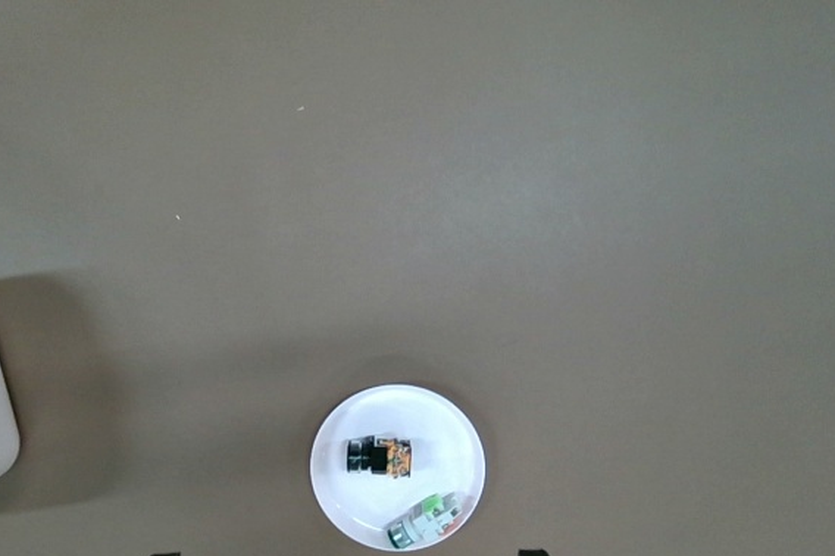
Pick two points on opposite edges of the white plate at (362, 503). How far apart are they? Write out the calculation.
Physical span ≈ 18.4 cm
Edges: (310, 468), (484, 468)
Span in pixels = 484 - 310 = 174 px
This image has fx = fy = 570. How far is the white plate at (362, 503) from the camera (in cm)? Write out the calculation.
Distance = focal length * physical span / span in pixels = 570 * 18.4 / 174 = 60.3 cm
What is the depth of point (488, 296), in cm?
58.5
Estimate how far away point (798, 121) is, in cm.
54.4
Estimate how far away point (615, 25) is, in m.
0.538
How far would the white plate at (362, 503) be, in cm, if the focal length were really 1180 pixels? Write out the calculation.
Distance = focal length * physical span / span in pixels = 1180 * 18.4 / 174 = 124.8 cm
